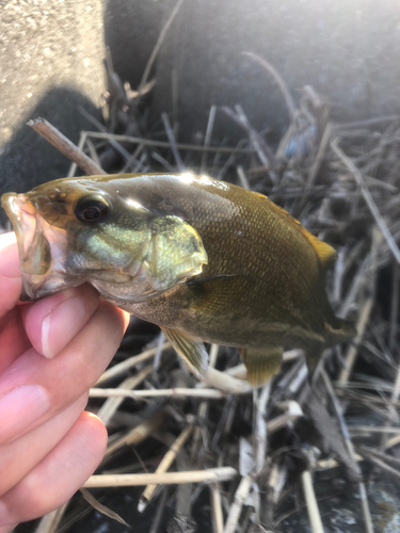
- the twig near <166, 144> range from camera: 17.1 cm
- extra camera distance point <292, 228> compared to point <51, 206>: 2.3 cm
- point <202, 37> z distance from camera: 18.9 cm
